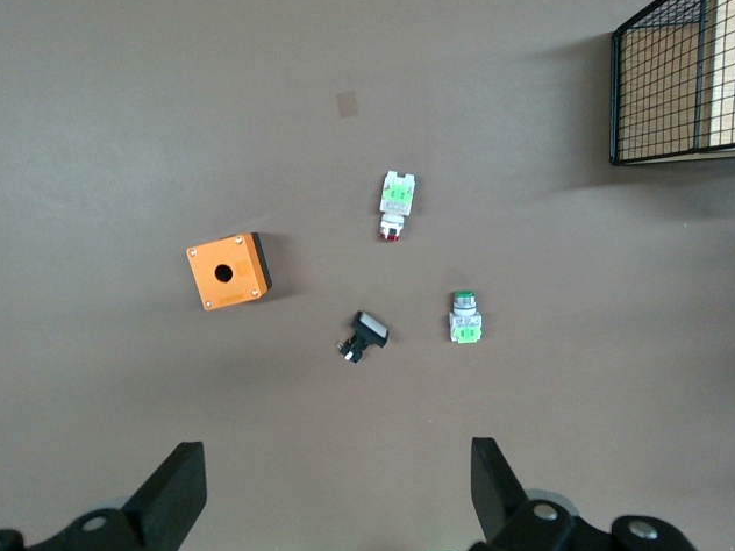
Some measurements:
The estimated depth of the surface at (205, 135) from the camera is 56.2cm.
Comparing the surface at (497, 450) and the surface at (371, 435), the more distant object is the surface at (371, 435).
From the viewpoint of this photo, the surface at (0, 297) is 60.3cm away.
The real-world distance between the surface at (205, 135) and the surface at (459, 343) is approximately 42.3cm.
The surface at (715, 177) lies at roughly 55.7cm from the camera.
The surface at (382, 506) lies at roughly 64.8cm from the camera.
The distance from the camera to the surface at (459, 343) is 60.3cm.
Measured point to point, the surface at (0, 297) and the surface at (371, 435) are 53.6cm apart.
